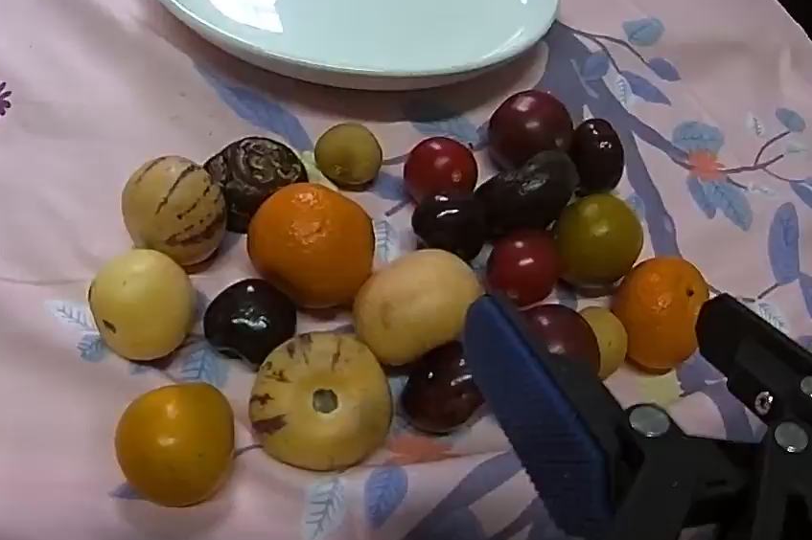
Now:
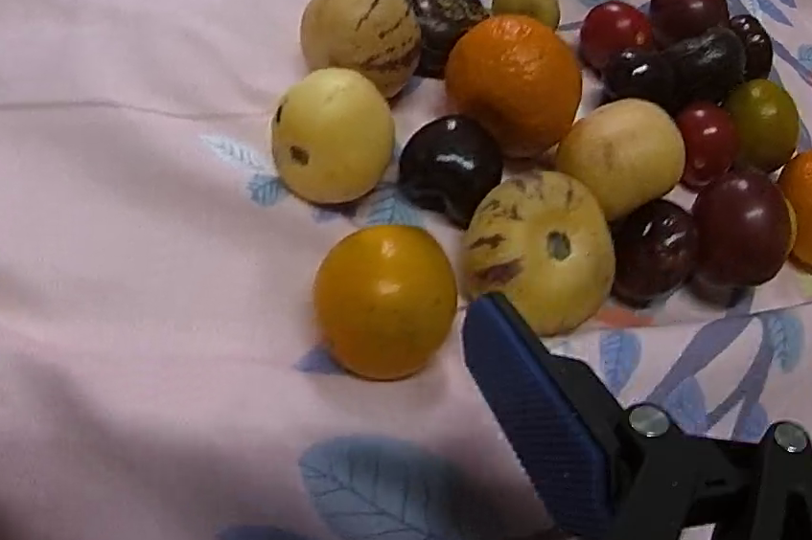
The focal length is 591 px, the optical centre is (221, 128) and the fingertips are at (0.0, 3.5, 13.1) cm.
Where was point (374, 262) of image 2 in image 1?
[158, 419]
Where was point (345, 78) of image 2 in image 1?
[146, 260]
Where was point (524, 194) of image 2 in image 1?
[292, 359]
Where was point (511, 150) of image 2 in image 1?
[308, 305]
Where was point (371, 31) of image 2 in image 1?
[170, 213]
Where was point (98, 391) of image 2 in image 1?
out of view
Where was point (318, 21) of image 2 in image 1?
[132, 202]
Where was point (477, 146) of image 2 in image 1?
[269, 307]
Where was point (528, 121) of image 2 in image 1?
[313, 286]
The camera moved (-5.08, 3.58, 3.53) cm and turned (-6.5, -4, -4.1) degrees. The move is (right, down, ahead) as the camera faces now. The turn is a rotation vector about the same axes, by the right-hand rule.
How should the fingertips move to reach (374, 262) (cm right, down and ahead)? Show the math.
Same point in image 1: (158, 419)
Lens distortion: too large to triangulate
Depth ≈ 13.3 cm
Right of the camera ≈ 3.6 cm
Down from the camera ≈ 3.2 cm
Offset = (right, down, depth) - fingertips = (3.6, 3.2, 13.3) - (0.0, 3.5, 13.1) = (3.6, -0.3, 0.2) cm
Between the fingers? maybe
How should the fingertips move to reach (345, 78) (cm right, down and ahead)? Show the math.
Same point in image 1: (146, 260)
Lens distortion: small
With the camera's turn undone = (146, 260) rotated by (6.5, 4, 4.1) degrees = (182, 186)
Disparity in x = 182 - 345 = -163 px
Pixels from centre = 182 - 221 = -39 px
Depth = (focal length * move right - pixels from centre * move ahead) / disparity = (591 * (-5.08) - (-39) * 3.53) / (-163) = (-3002.28 - (-137.67)) / (-163) = -2864.61 / (-163) = 17.6 cm
Right of the camera = (x - centre x) * depth / focal length = (345 - 221) * 17.6 / 591 = 3.7 cm
Down from the camera = (y - centre y) * depth / focal length = (78 - 128) * 17.6 / 591 = -1.5 cm
Offset = (right, down, depth) - fingertips = (3.7, -1.5, 17.6) - (0.0, 3.5, 13.1) = (3.7, -5.0, 4.5) cm
Between the fingers? no
